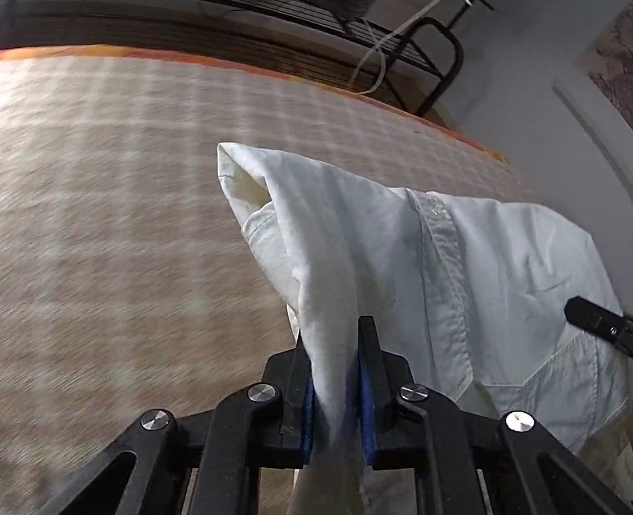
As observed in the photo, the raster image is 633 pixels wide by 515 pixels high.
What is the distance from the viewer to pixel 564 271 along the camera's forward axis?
0.611ft

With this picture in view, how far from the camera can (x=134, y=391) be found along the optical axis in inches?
6.24

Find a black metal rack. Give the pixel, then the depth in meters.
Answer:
(221, 0), 0.646 meters

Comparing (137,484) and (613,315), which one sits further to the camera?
(613,315)

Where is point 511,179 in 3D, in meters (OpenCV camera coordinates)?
(0.362, -0.143, 0.556)

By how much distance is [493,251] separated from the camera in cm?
18.8

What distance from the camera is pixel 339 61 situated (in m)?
1.200

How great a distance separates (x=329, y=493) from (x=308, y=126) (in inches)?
12.40

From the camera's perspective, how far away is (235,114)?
292 millimetres

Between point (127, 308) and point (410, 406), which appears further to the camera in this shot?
point (127, 308)

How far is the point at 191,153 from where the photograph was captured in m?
0.249

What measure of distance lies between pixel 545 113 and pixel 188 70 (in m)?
1.205

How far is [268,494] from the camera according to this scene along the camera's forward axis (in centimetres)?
15.2

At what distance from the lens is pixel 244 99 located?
12.17 inches

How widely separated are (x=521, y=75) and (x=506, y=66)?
0.089 metres

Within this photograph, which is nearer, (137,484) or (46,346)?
(137,484)

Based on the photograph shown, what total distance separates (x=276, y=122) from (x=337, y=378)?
0.272 metres

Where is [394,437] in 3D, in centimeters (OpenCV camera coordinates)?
(1.8, 4.2, 7.1)

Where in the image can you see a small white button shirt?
(474,288)
